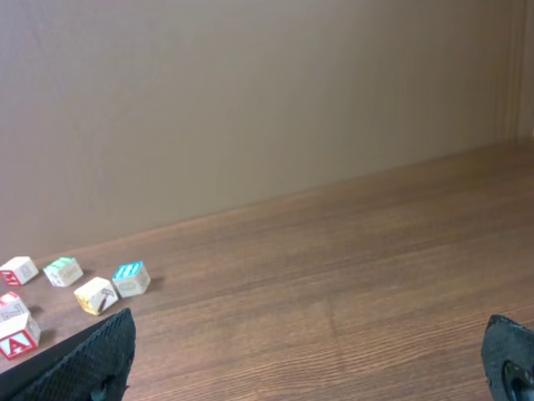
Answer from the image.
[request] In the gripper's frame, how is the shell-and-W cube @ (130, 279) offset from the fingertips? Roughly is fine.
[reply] left 9in; down 8in; forward 11in
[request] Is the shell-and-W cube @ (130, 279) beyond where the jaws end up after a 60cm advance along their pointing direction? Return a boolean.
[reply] false
